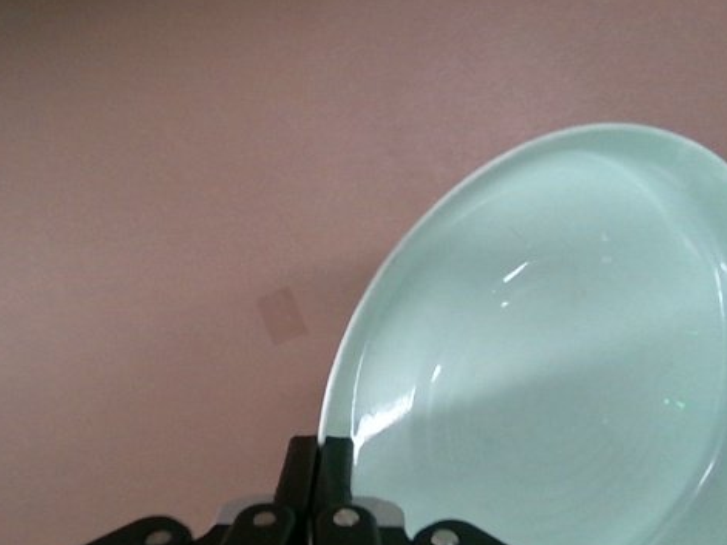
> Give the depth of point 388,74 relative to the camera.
approx. 12.3 in
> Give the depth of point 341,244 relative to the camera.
approx. 13.1 in
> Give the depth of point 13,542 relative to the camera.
approx. 16.3 in
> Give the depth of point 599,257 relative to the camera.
approx. 6.5 in
